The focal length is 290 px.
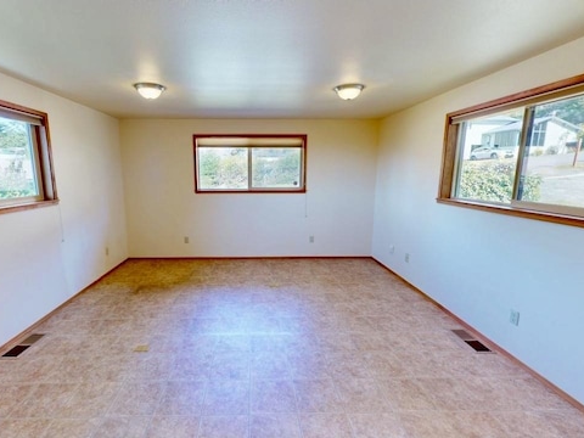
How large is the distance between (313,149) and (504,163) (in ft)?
8.40

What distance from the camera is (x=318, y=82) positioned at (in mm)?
2741

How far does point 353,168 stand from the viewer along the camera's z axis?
4.91 m

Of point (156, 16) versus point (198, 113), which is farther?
point (198, 113)

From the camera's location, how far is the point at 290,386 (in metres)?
2.02

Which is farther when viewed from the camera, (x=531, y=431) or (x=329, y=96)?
(x=329, y=96)

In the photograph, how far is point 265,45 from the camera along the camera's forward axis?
6.21 feet

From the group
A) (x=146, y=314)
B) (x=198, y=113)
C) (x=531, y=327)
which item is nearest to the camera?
(x=531, y=327)

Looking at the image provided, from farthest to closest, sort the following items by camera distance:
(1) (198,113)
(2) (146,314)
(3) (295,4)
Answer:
1. (1) (198,113)
2. (2) (146,314)
3. (3) (295,4)

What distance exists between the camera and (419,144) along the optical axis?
3.82 m

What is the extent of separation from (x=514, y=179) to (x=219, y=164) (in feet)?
11.9

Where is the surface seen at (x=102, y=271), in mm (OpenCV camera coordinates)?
(-2682, 747, 3776)

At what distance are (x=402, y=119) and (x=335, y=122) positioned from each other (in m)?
0.99

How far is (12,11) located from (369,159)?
4478mm

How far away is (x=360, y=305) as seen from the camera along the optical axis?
3322 mm

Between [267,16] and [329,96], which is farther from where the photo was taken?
[329,96]

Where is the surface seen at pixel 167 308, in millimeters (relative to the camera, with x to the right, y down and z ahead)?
(-1371, 973, 3001)

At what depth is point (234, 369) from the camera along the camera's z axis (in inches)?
84.2

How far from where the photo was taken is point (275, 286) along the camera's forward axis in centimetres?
375

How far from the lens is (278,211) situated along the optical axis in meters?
4.83

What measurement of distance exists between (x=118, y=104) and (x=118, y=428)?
10.9 feet

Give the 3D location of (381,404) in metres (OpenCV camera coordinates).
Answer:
(0.55, 1.18, 1.93)

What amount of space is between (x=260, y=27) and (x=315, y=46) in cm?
46
